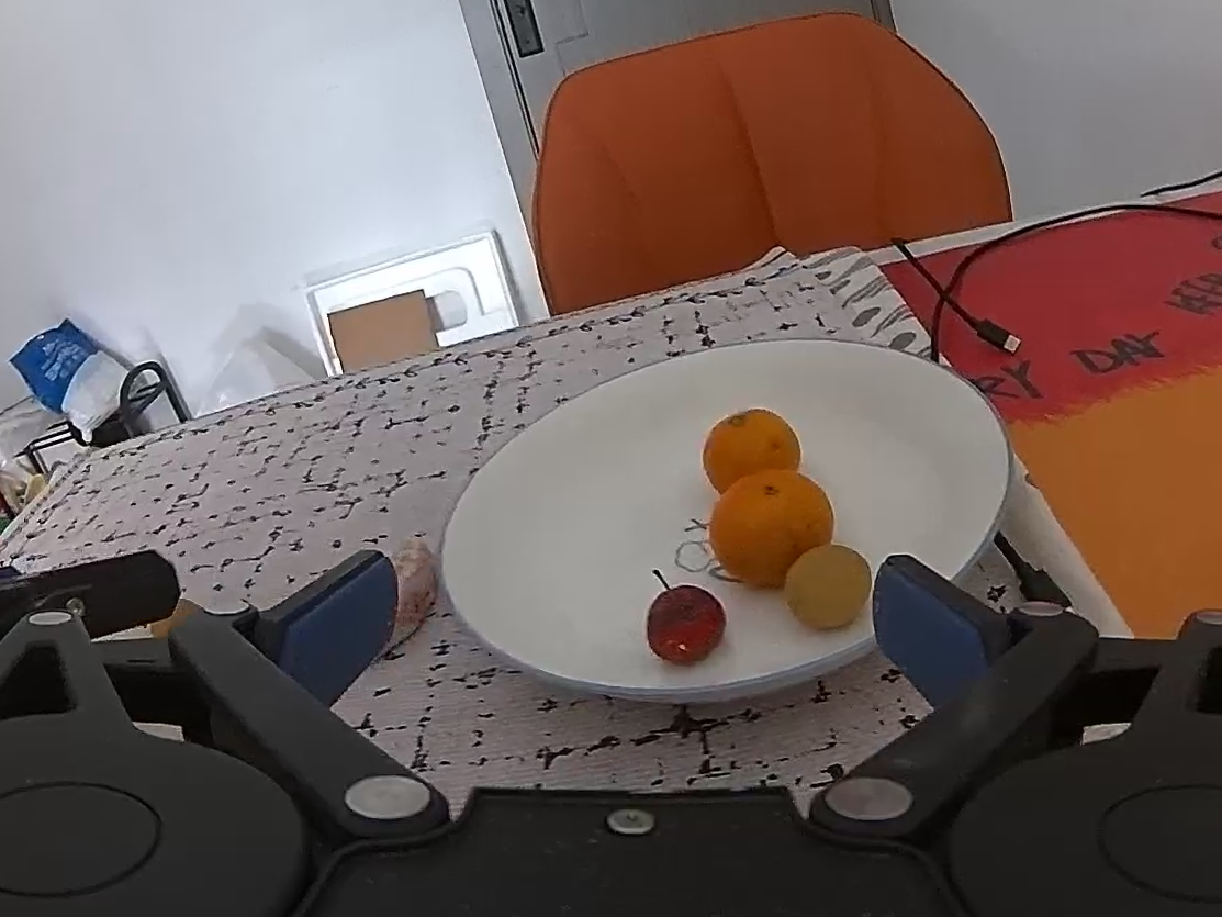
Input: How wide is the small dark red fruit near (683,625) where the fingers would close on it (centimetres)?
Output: 2.4 cm
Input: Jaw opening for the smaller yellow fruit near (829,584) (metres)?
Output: About 0.028 m.
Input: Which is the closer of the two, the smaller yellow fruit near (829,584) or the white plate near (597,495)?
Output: I'd say the smaller yellow fruit.
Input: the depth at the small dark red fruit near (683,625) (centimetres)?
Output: About 24.5 cm from the camera.
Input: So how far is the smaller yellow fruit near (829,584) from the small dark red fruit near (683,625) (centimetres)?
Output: I get 4.7 cm.
